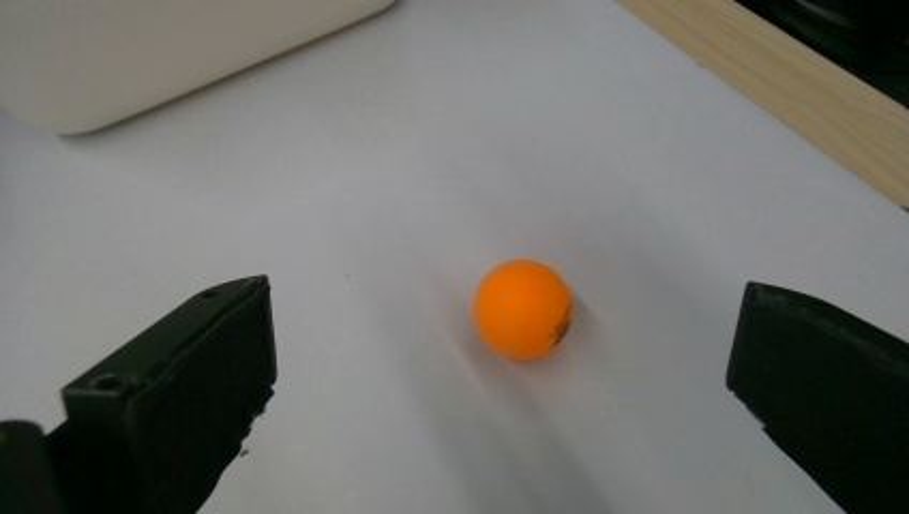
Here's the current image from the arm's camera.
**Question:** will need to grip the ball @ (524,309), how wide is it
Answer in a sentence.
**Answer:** The ball @ (524,309) measures 3.8 centimeters across.

